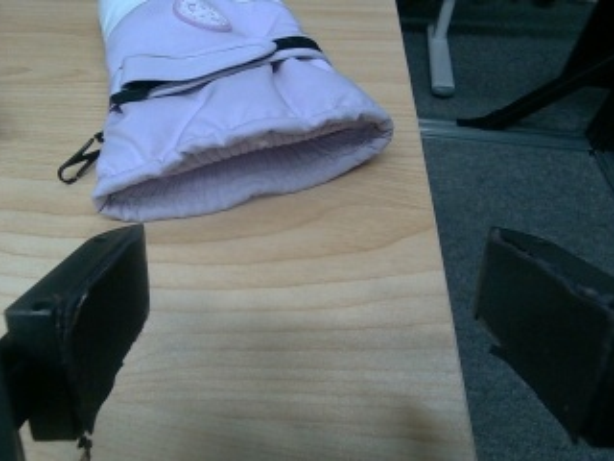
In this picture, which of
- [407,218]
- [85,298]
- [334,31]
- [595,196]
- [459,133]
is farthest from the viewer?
[459,133]

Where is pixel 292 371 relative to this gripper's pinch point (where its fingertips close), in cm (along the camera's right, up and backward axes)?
(-0.3, -3.5, -1.1)

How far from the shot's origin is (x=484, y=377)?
0.766m

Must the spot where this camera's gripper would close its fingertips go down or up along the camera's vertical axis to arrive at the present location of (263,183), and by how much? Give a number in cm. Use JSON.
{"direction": "up", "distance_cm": 2.5}

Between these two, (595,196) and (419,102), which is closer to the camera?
(595,196)

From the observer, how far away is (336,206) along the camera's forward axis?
17.1cm

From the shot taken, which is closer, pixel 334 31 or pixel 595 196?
pixel 334 31

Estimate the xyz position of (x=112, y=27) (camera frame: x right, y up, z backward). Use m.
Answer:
(-0.105, 0.109, -0.215)

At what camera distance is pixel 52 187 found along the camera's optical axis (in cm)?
17.1

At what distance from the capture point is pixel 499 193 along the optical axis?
106.9 cm

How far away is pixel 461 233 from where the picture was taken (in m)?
0.979

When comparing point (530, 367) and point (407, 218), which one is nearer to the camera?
point (530, 367)

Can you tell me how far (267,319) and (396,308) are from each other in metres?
0.042

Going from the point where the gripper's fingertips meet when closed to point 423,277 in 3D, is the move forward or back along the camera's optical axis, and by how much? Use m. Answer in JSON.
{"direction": "forward", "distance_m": 0.037}

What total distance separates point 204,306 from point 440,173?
105.4 cm

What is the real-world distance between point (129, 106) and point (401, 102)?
0.446 ft

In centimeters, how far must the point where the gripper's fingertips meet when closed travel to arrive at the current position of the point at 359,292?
3.9

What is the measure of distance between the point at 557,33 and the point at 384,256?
1971 mm

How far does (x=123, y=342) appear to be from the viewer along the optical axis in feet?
0.252

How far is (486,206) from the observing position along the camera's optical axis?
1.038m

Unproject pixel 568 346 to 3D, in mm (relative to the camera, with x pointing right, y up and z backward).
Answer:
(43, -19, -72)

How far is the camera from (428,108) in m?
1.300

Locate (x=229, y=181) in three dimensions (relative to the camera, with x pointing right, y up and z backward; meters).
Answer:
(-0.031, 0.019, -0.163)

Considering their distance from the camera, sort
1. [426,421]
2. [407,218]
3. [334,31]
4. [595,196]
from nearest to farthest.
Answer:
[426,421]
[407,218]
[334,31]
[595,196]

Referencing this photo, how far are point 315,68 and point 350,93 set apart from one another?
23 mm

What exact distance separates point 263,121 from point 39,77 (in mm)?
170

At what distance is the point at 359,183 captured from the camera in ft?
0.590
